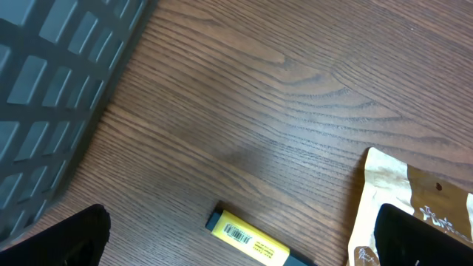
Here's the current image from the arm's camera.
1. Based on the wrist camera, what up or down move of the end effector aligns it with the yellow highlighter at x=227, y=226?
down 10.5 cm
2. Measure the sideways offset of the yellow highlighter at x=227, y=226 from the jaws.
left 0.9 cm
3. Tell me whether the jaws would still fall short of the yellow highlighter at x=227, y=226 once pushed 21 cm along their axis.
no
